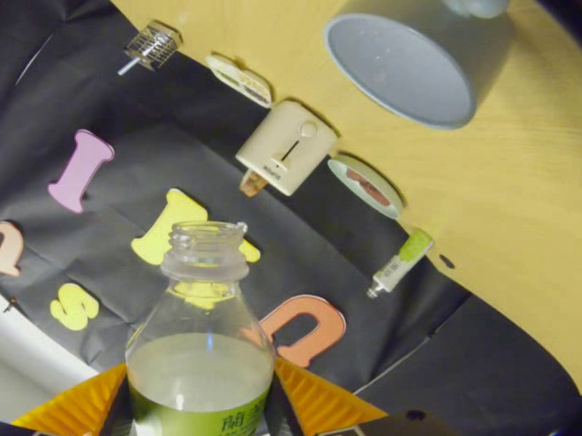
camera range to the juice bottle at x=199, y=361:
8.8 centimetres.
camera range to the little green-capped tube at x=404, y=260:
66.6 centimetres.
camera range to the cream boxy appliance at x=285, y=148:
51.1 centimetres.
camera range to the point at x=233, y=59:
55.3 centimetres.
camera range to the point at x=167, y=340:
8.9 centimetres.
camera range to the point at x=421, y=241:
67.0 centimetres.
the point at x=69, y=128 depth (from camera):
73.0 centimetres.
